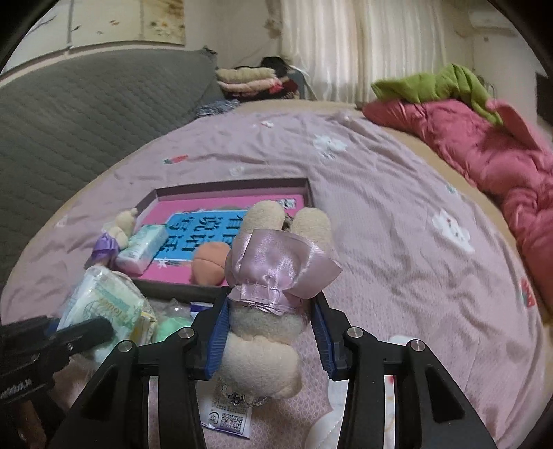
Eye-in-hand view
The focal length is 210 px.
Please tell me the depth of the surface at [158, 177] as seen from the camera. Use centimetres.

46.3 cm

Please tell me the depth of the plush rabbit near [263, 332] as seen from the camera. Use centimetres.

9.4 cm

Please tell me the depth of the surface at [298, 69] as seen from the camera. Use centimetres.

199.3 cm

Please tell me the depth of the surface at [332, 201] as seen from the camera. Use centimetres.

32.2 cm

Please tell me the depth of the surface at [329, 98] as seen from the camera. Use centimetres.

220.8 cm

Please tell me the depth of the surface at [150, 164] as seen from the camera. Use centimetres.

54.1 cm

